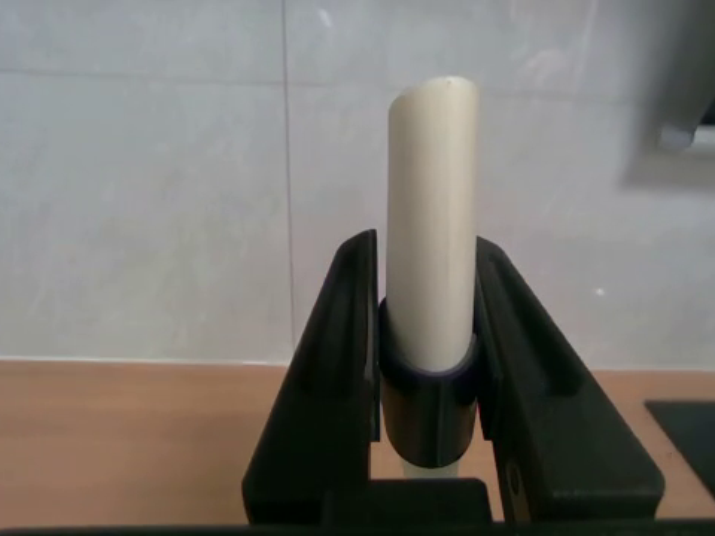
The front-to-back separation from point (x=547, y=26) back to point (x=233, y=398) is 11.9 cm.
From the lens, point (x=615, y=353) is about 73.5 cm away.
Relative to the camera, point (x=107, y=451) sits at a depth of 55.2 cm.
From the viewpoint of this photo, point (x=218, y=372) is 67.8 cm away.
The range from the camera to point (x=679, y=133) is 49.7 cm.
